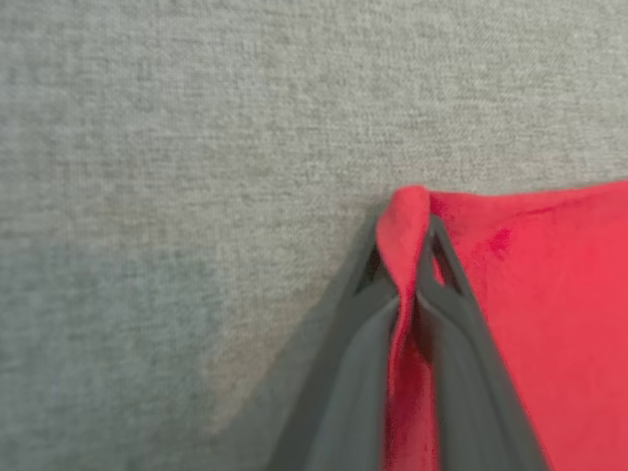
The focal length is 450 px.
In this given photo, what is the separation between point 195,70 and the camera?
0.087 meters

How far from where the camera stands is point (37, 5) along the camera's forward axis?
82 mm

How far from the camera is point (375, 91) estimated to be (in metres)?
0.096

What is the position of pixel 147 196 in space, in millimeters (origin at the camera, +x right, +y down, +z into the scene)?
(-28, -7, 82)

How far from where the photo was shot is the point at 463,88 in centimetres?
10.2

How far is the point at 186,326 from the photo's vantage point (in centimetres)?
8.1

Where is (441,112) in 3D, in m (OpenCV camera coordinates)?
(0.029, -0.029, 0.099)

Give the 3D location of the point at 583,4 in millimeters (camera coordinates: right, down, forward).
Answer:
(81, -70, 118)

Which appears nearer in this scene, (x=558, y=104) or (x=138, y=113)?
(x=138, y=113)

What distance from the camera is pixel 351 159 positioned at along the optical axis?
0.302 feet

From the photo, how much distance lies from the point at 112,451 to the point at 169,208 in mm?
39

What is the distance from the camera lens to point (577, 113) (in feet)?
0.363

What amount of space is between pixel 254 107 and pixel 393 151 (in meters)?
0.030

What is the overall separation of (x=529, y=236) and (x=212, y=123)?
3.00 inches

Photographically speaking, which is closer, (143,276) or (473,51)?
(143,276)

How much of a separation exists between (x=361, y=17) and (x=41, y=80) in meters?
0.063

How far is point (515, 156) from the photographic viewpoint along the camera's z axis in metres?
0.103

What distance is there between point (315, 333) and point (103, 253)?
0.125 ft

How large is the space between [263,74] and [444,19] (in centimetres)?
4.9

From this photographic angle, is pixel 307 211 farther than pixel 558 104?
No

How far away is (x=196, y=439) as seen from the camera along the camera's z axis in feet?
0.260
